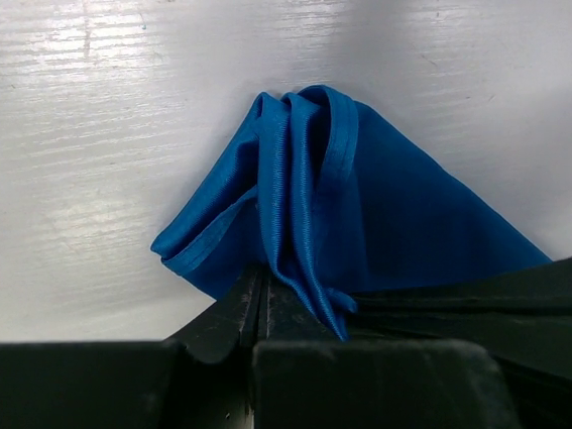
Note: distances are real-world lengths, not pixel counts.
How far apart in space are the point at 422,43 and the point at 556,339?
0.107 meters

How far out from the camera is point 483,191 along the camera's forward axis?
0.170 meters

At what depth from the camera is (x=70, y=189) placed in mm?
139

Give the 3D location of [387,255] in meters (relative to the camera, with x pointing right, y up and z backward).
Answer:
(0.041, -0.017, -0.160)

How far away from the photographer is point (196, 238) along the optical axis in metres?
0.139

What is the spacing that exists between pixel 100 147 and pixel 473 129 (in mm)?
141

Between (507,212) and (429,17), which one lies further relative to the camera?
(507,212)

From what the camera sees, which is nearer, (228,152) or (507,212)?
(228,152)

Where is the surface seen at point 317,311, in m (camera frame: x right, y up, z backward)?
(0.009, -0.028, -0.115)

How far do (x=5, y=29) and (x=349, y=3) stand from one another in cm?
10.8

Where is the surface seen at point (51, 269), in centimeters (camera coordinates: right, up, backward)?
(-9.0, -2.1, -14.9)

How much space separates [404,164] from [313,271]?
0.061m

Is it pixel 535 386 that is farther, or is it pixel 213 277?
pixel 213 277

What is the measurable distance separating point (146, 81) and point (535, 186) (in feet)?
0.539

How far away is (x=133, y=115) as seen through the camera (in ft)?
0.440

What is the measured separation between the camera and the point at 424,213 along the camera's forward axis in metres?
0.158

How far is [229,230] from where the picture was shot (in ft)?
0.443

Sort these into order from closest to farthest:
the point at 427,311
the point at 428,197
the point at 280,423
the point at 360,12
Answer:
the point at 280,423, the point at 427,311, the point at 360,12, the point at 428,197

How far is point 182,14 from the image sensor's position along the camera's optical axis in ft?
0.412

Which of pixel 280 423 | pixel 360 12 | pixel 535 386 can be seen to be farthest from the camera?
pixel 360 12

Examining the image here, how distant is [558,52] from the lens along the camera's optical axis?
153mm

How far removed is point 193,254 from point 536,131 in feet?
0.480

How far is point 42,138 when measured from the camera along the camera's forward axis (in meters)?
0.131
